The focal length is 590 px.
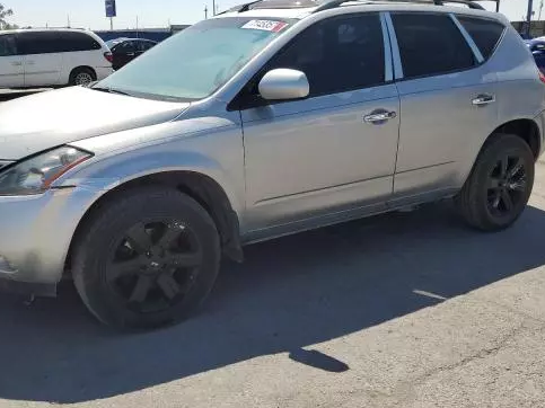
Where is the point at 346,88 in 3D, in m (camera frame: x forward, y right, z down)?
(3.78, 0.48, -0.74)

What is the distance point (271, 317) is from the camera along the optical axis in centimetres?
341

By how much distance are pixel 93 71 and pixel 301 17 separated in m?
13.2

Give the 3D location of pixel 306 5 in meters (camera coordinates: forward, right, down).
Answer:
(3.92, 0.23, -1.34)

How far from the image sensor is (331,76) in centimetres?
375

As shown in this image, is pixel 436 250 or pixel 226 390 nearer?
pixel 226 390

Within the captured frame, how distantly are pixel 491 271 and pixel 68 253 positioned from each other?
2799 mm

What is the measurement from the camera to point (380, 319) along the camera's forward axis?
342 cm

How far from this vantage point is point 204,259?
3.29 m

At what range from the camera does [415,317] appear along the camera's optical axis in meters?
3.45

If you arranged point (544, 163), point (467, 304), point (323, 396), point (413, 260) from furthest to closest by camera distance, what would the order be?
point (544, 163) → point (413, 260) → point (467, 304) → point (323, 396)

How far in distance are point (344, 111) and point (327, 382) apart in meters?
1.70

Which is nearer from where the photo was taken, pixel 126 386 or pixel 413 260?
pixel 126 386

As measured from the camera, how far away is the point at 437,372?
289 centimetres

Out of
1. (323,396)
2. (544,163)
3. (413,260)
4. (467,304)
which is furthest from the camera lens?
(544,163)

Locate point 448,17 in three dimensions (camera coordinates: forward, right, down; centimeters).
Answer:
(450, 134, -142)

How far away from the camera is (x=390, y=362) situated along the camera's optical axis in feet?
9.75

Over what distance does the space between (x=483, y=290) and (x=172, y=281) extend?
1985 mm

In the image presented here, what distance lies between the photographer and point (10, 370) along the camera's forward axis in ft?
9.24

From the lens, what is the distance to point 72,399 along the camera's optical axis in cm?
262

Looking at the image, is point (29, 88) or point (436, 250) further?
point (29, 88)

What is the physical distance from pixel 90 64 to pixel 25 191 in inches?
540

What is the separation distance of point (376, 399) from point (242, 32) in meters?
2.42
